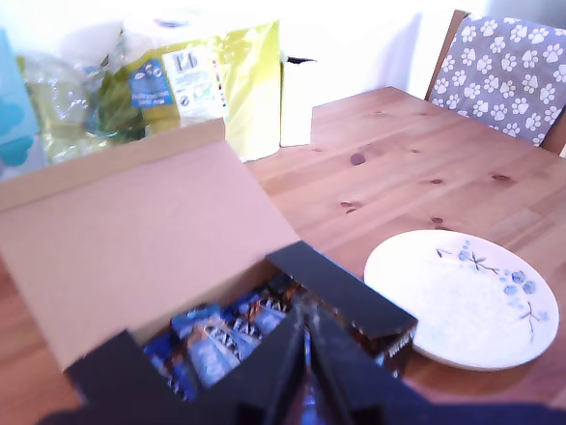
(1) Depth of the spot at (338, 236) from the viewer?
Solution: 582 millimetres.
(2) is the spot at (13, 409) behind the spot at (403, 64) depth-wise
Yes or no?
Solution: No.
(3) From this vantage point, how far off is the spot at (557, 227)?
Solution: 606 millimetres.
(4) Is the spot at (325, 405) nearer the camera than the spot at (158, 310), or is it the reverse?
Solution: The spot at (325, 405).
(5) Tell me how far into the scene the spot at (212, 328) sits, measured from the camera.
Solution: 357 millimetres.
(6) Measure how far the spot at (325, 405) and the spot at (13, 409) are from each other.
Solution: 394 millimetres.
